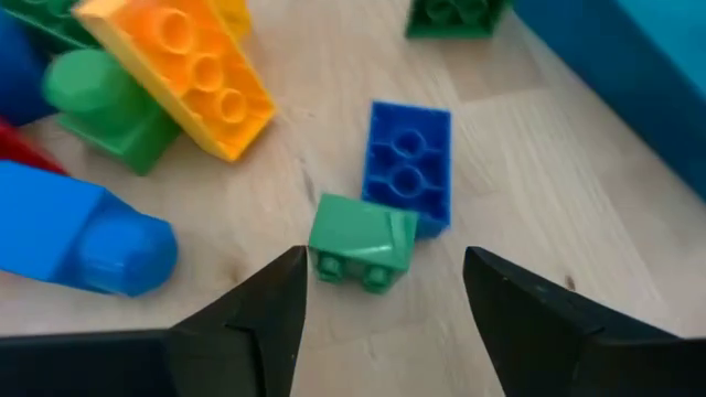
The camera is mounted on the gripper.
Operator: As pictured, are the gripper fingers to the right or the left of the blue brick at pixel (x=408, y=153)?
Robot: left
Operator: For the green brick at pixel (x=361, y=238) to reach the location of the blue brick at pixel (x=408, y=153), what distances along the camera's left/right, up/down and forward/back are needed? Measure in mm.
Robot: 19 mm right, 31 mm up, 27 mm forward
